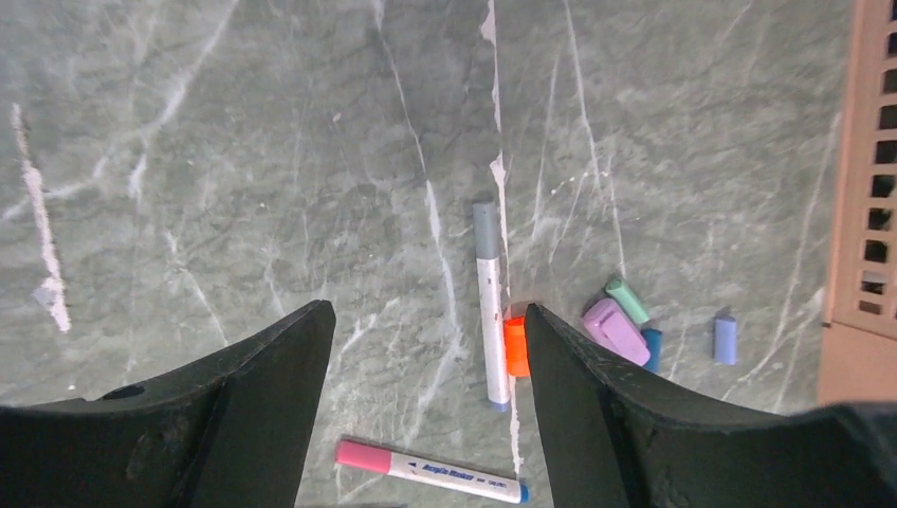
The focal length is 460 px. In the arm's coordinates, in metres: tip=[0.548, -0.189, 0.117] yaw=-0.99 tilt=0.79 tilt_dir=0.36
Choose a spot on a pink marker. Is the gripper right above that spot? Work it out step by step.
Pink marker: pixel (360, 455)
Where the gripper would land: (395, 265)
Offset right in the image ≈ -0.020 m
Offset up in the image ≈ -0.107 m
Image right, in the arm's axes = (cos(yaw), sin(yaw)) = (cos(-0.99), sin(-0.99)) = (0.549, -0.836)
Image up, in the arm's axes = (-sin(yaw), cos(yaw)) = (0.836, 0.549)
Move = offset right × image right + offset up × image up = -0.020 × (0.549, -0.836) + (-0.107) × (0.836, 0.549) = (-0.100, -0.042) m
Goal = tip + move = (0.548, -0.189) + (-0.100, -0.042) = (0.448, -0.231) m
Length of the move = √((-0.100)² + (-0.042)²) = 0.108 m
Lined up (within 0.02 m)? 0.108 ≥ 0.02, so no
